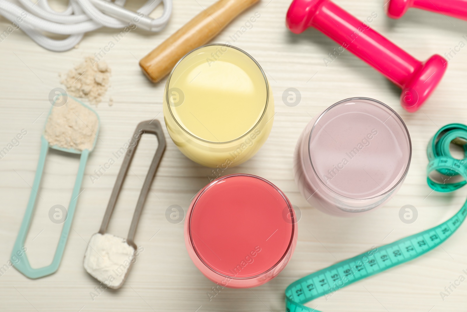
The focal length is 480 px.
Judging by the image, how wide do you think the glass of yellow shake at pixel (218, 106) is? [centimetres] 8.3 cm.
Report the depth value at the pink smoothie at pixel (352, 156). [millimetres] 325 mm.
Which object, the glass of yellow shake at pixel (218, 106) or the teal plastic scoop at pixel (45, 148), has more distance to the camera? The teal plastic scoop.
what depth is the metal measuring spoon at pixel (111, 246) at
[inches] 14.4 in.
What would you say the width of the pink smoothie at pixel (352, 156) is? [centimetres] 8.4 cm.
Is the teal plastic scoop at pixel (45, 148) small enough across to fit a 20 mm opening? No.
